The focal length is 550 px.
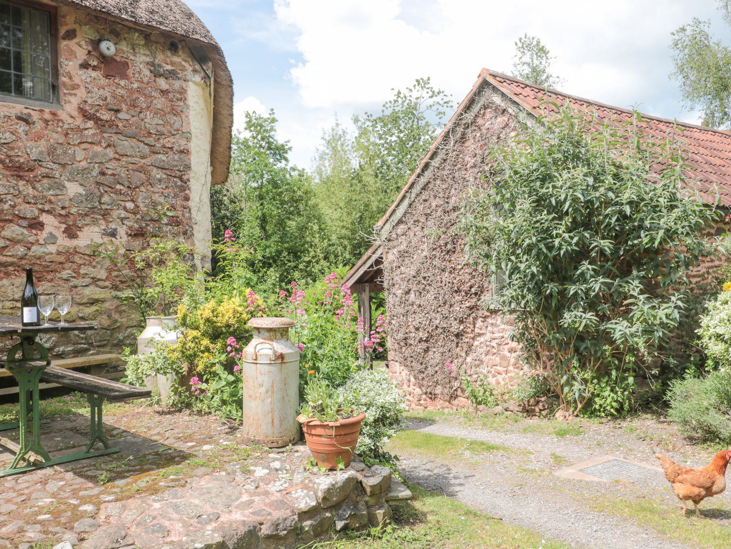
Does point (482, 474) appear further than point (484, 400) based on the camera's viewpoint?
No

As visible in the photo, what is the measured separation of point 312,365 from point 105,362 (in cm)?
343

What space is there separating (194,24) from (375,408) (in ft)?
20.5

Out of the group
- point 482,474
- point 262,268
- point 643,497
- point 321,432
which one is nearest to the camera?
point 321,432

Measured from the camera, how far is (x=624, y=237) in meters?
6.54

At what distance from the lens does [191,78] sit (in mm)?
7938

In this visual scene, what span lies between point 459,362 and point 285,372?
528cm

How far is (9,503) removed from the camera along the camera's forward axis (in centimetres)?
322

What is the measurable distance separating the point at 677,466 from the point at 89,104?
744 centimetres

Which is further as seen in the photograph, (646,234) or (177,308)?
(177,308)

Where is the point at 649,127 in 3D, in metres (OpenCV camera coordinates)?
(4.63, -2.39, 8.90)

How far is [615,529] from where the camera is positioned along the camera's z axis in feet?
13.3

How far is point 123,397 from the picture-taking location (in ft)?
11.8

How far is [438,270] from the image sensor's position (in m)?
9.20

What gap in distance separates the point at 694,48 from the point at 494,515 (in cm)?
2256

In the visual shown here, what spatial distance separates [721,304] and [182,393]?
580 cm

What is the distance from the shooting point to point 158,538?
9.40 feet

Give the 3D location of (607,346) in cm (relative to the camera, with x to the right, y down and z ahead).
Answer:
(294, 87, 663)

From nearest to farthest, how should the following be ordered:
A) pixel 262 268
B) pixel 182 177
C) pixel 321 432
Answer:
pixel 321 432 < pixel 182 177 < pixel 262 268

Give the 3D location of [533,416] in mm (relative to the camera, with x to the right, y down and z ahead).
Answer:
(2323, 1956, 7555)

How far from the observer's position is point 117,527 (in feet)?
9.59

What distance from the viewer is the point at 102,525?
2961 mm

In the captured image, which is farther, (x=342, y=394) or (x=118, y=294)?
(x=118, y=294)
